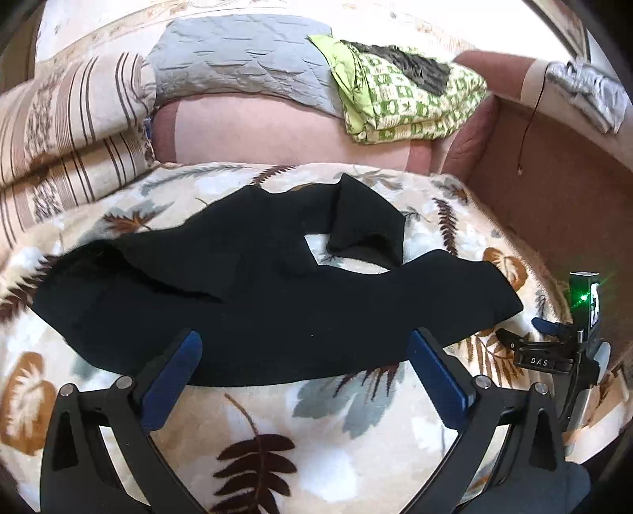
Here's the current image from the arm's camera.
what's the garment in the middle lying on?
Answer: a leaf-print blanket
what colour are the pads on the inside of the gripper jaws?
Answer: dark blue
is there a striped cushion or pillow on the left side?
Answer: Yes, there's striped bedding stacked on the left.
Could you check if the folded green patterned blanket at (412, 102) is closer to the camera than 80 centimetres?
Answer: Yep
